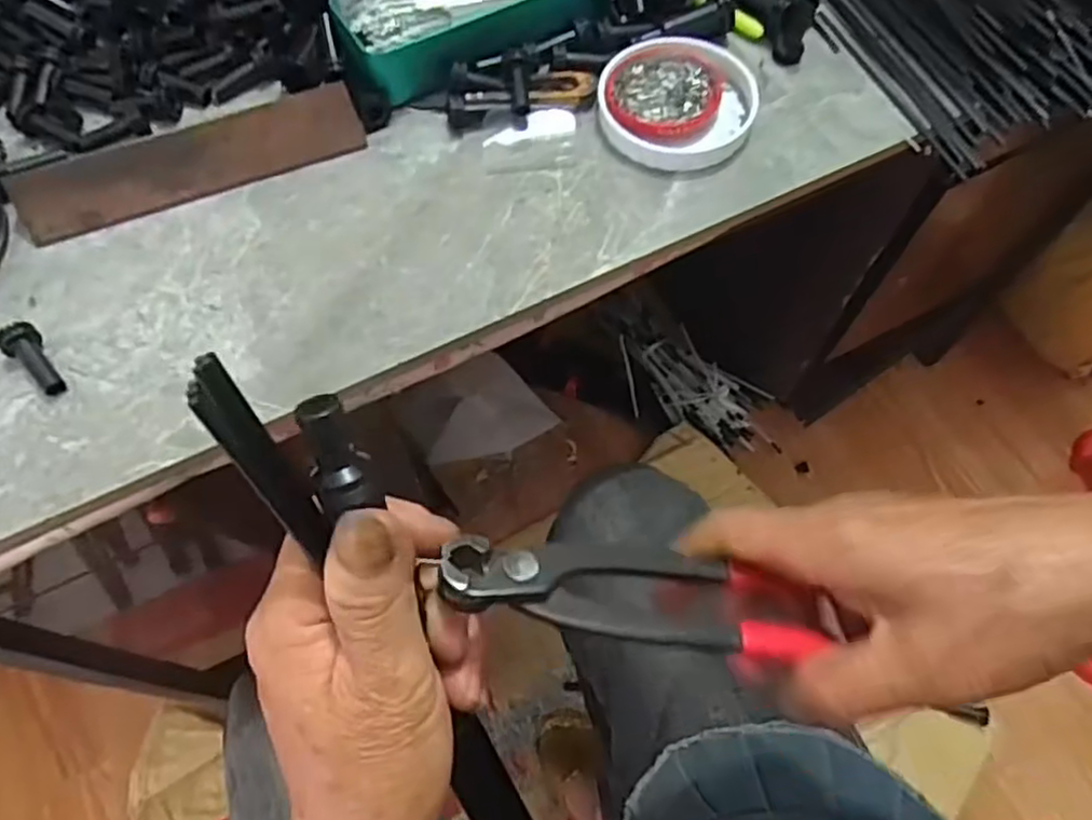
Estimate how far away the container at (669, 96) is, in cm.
43.4
